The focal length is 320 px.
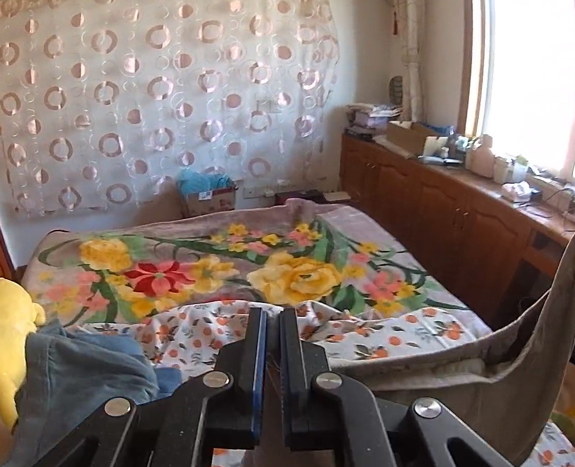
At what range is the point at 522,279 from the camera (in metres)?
1.221

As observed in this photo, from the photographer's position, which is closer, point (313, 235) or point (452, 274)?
point (313, 235)

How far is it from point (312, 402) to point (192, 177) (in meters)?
1.976

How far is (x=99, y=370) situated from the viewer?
0.767 ft

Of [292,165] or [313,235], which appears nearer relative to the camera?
[313,235]

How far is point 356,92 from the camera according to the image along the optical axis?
2.164 meters

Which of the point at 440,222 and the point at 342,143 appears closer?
the point at 440,222

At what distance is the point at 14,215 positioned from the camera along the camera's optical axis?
1490 millimetres

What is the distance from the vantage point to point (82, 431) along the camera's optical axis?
51 mm

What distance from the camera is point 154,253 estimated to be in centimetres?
108.8

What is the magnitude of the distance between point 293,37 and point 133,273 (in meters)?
1.723

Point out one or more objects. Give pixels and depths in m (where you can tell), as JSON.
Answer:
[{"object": "pants", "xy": [533, 380]}, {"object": "orange-print bed sheet", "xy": [384, 334], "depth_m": 0.467}]

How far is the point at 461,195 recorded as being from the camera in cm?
143.0

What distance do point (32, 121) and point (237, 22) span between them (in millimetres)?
1374

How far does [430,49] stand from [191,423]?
7.886 feet

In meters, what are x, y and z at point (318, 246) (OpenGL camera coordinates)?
(0.122, -0.049, -1.234)

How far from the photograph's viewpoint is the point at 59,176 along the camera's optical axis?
155.7cm

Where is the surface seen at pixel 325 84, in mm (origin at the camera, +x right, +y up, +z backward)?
(270, 1032, -2014)
